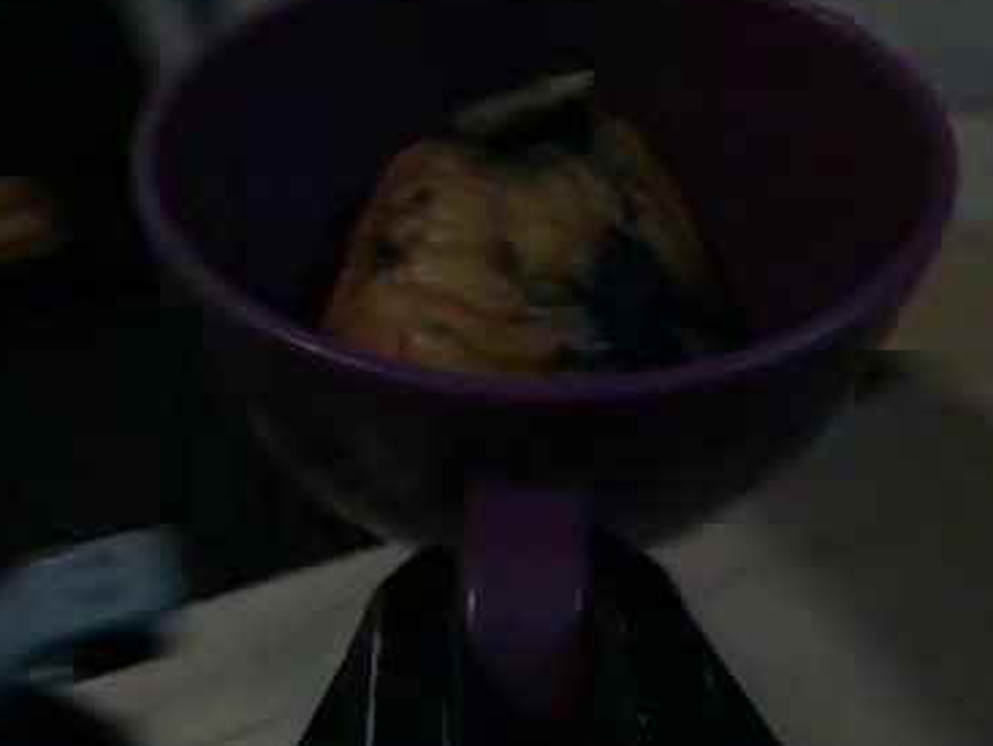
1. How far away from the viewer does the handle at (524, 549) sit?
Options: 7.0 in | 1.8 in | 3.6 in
3.6 in
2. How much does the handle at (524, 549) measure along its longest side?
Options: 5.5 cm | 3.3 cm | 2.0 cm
2.0 cm
